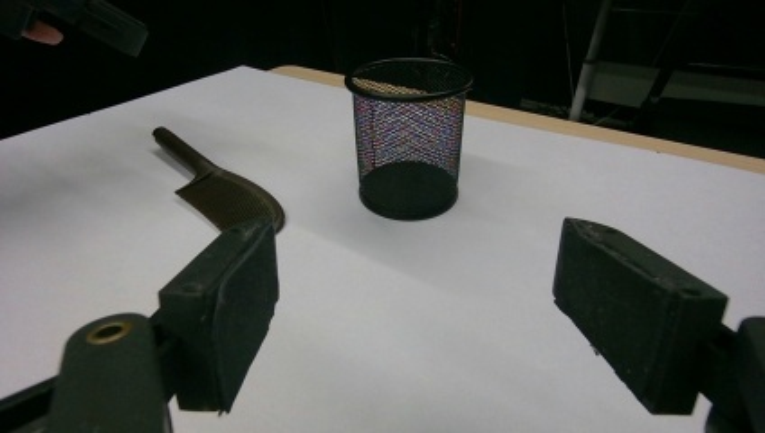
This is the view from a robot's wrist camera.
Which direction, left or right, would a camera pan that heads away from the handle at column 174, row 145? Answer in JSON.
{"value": "right"}
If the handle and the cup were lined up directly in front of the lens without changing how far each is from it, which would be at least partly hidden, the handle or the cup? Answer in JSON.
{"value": "the handle"}
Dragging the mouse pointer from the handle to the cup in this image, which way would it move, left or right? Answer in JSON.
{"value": "right"}
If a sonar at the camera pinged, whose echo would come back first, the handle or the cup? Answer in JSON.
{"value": "the cup"}
